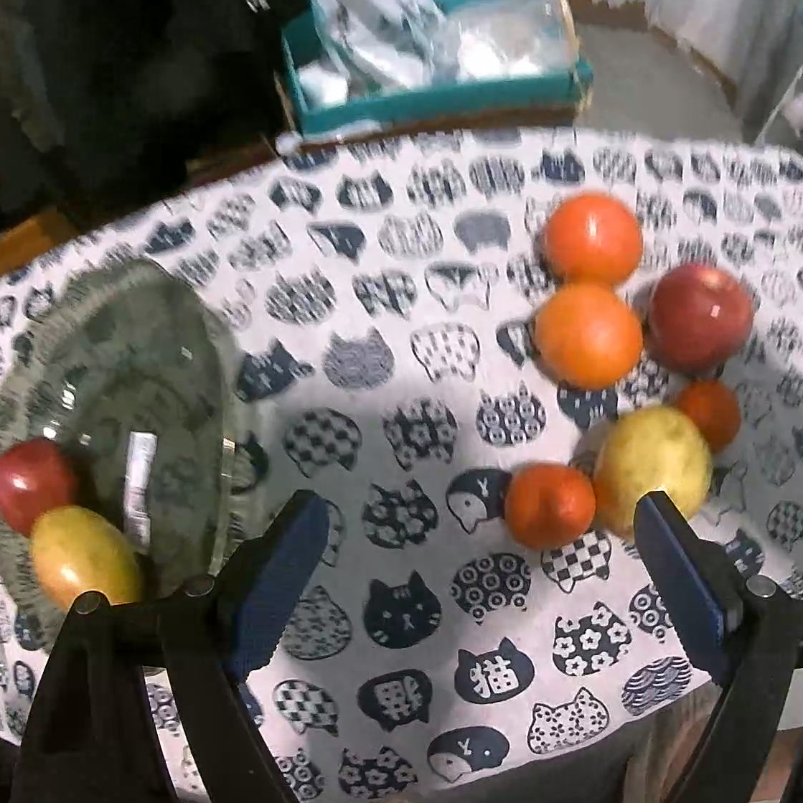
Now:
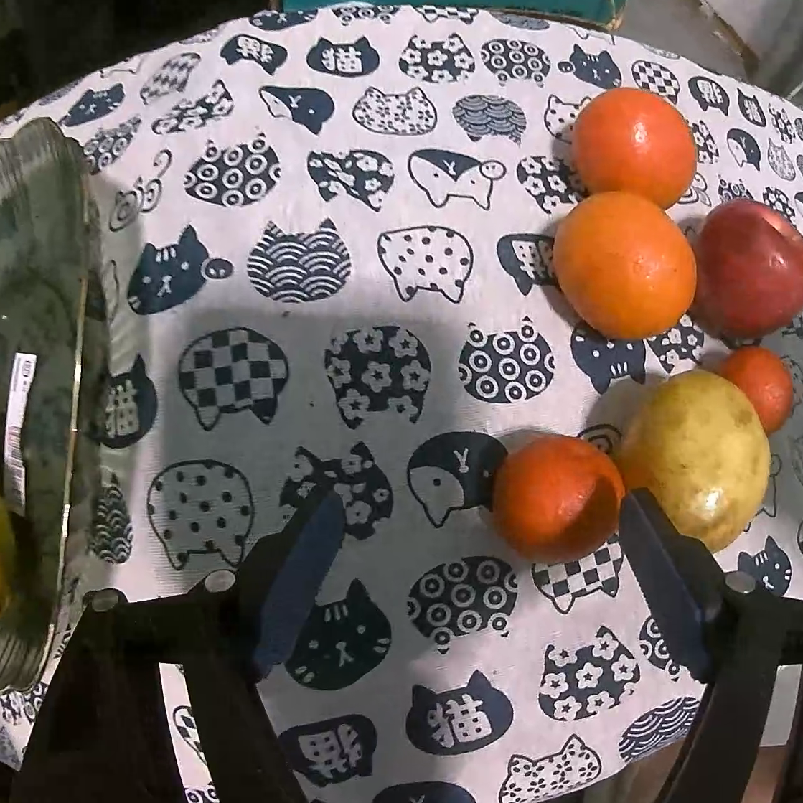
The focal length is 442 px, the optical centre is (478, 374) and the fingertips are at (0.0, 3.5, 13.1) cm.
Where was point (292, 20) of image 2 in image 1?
[319, 161]
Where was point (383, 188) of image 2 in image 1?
[409, 300]
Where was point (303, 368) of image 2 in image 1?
[370, 433]
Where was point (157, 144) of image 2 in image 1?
[236, 275]
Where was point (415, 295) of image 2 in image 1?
[440, 376]
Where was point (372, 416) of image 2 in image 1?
[419, 461]
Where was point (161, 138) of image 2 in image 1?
[238, 271]
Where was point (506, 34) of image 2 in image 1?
[487, 153]
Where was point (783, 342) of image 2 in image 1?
[744, 369]
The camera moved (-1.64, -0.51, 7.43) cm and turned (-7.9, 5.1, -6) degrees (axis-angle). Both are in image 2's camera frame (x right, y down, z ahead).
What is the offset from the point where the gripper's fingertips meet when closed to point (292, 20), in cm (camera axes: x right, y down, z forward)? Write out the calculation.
Match in image 1: (319, 161)
Lens distortion: too large to triangulate
Estimated depth ≈ 17.2 cm
Right of the camera ≈ -10.5 cm
Down from the camera ≈ -20.0 cm
Offset = (right, down, depth) − fingertips = (-10.5, -20.0, 17.2) − (0.0, 3.5, 13.1) = (-10.5, -23.5, 4.1) cm
Would closing now pinch that exact spot? no
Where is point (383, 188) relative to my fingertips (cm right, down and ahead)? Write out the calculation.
Match in image 1: (409, 300)
Lens distortion: too large to triangulate
Estimated depth ≈ 17.6 cm
Right of the camera ≈ -4.1 cm
Down from the camera ≈ -8.1 cm
Offset = (right, down, depth) − fingertips = (-4.1, -8.1, 17.6) − (0.0, 3.5, 13.1) = (-4.1, -11.6, 4.5) cm
Would closing now pinch that exact spot? no
